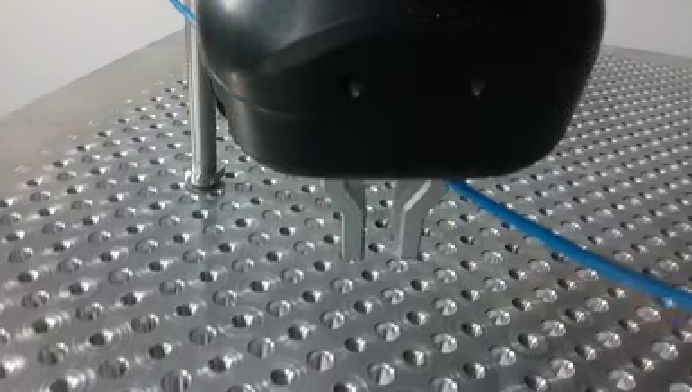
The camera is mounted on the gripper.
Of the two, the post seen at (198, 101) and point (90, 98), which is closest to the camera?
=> the post seen at (198, 101)
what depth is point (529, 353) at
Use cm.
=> approx. 19.0 cm
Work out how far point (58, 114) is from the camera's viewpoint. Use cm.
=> approx. 32.0 cm
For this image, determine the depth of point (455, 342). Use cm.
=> approx. 19.1 cm
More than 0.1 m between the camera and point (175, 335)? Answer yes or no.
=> yes
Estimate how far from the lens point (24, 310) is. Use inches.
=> approx. 7.1 in
